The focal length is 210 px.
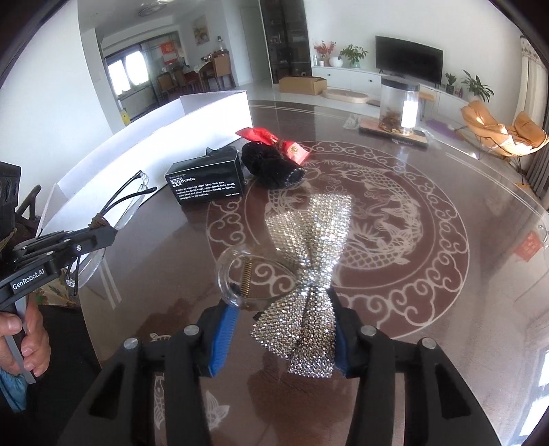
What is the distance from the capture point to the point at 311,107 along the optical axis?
53.0 centimetres

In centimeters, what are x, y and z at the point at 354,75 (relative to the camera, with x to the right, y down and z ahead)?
(100.6, -212.0, 205.6)

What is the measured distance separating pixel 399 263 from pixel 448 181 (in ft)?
0.721

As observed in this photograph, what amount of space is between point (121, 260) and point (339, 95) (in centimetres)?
276.2

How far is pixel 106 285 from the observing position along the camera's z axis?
0.718 feet

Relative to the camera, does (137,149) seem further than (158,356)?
Yes

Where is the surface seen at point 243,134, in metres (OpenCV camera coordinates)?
(-0.058, -0.170, 0.321)

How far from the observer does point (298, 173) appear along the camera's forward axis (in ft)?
0.877

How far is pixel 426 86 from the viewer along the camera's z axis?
1520mm

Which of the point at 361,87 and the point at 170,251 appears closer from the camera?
the point at 170,251

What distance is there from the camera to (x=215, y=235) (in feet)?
0.821

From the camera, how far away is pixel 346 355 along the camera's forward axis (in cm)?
6.6

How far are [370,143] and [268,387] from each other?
1.375 ft

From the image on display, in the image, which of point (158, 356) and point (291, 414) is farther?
point (291, 414)

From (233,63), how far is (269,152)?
4560 mm

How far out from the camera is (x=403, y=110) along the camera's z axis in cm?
31.6

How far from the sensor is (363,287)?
185 mm

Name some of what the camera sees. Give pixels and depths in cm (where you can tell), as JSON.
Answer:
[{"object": "round table", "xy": [395, 213], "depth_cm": 23.7}, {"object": "black scrunchie", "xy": [271, 165], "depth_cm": 26.7}, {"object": "rhinestone bow hair clip", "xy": [309, 254]}]
